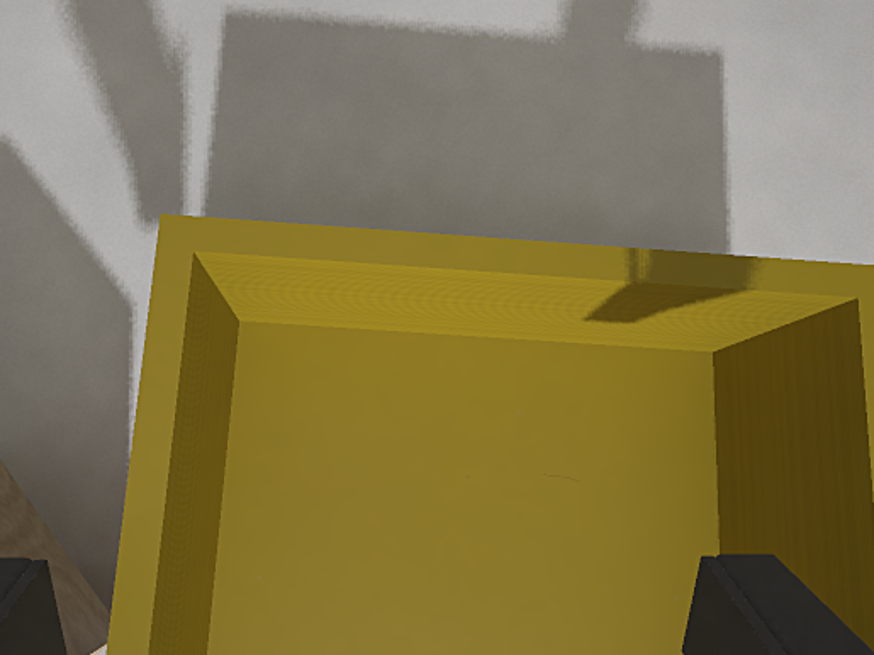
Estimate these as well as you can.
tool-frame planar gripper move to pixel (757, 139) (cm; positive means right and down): (+11, -6)
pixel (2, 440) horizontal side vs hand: left
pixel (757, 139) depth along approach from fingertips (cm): 12
